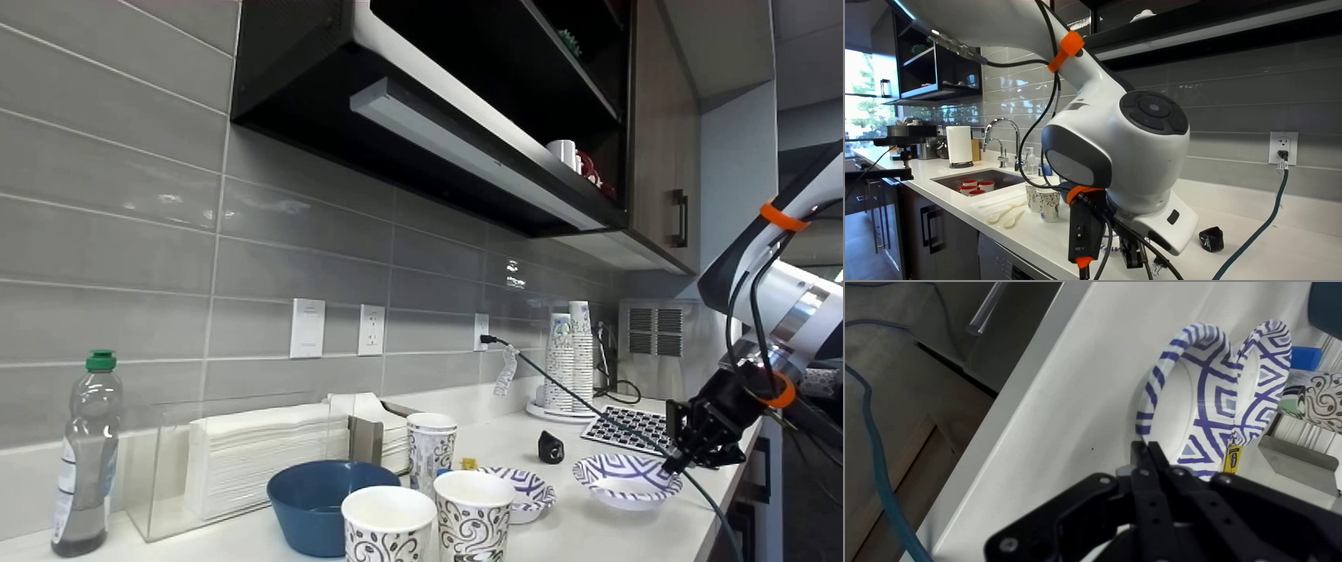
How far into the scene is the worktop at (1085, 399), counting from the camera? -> 0.231 meters
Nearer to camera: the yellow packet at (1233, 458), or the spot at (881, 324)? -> the yellow packet at (1233, 458)
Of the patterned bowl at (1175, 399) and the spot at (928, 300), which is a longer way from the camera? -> the spot at (928, 300)
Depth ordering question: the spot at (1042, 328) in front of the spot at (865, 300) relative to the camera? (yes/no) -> yes
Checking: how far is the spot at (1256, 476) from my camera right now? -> 0.535 meters
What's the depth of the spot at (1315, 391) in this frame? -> 0.379 meters
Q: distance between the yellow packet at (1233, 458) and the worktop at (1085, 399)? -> 0.309 meters
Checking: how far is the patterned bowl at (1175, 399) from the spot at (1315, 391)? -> 0.242 meters
